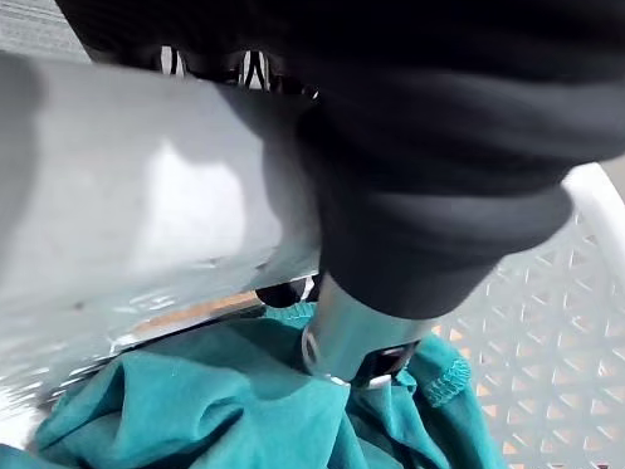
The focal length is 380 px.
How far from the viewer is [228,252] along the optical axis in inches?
2.55

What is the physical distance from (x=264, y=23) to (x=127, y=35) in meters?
0.032

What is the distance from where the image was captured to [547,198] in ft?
0.213

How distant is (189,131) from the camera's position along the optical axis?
0.060 metres

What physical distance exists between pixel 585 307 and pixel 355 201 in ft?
0.567

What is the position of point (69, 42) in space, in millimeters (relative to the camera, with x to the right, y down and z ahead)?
(-473, -375, 716)

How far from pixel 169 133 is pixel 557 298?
0.196m

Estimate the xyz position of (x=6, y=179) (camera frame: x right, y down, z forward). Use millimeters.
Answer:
(-40, -7, 48)

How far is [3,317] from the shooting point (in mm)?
47

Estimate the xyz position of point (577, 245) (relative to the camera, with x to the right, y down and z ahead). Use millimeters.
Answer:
(123, 5, 180)

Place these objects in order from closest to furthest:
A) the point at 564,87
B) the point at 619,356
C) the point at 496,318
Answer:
the point at 564,87 → the point at 619,356 → the point at 496,318

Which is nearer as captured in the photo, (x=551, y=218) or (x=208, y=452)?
(x=551, y=218)

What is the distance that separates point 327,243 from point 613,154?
49mm

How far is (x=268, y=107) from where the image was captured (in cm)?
6.8

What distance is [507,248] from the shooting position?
0.066 meters

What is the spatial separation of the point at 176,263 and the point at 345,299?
0.109ft

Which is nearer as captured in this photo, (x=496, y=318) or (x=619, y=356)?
(x=619, y=356)

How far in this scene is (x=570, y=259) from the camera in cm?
18.3

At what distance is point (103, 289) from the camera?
2.32 inches

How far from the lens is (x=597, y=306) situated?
17.7 cm

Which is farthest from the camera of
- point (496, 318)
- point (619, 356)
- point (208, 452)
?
point (496, 318)

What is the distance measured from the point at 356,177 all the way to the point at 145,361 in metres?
0.072

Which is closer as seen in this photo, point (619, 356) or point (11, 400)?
point (11, 400)
